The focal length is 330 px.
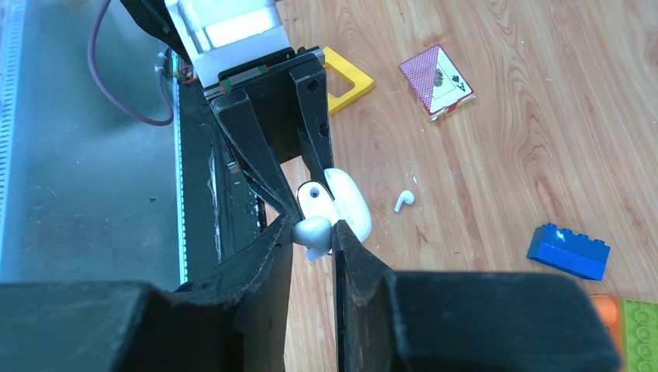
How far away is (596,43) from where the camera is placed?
1.416 ft

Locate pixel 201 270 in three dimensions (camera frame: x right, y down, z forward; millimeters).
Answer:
(-177, 123, 474)

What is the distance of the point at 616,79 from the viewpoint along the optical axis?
41.7 cm

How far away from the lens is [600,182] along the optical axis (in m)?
0.395

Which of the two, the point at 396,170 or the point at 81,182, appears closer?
the point at 396,170

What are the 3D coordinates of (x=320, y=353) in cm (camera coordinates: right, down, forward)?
(-0.7, 21.4, 41.8)

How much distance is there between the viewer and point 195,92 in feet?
1.778

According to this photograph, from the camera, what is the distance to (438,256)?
0.414 m

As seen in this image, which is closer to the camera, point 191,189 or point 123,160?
point 191,189

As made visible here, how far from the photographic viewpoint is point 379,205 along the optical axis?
17.49 inches

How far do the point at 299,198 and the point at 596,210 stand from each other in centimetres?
37.5

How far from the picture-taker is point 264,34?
19.1 cm

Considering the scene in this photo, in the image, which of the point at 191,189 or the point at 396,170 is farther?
the point at 191,189

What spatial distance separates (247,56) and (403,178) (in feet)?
0.978

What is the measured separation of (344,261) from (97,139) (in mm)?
625

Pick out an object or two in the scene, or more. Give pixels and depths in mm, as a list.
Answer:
- white earbud (309,232): 139 mm
- playing card (436,80): 444 mm
- blue block (568,250): 358 mm
- case (346,204): 208 mm

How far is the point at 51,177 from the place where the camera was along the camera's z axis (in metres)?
0.570

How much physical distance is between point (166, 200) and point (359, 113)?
1.056 ft
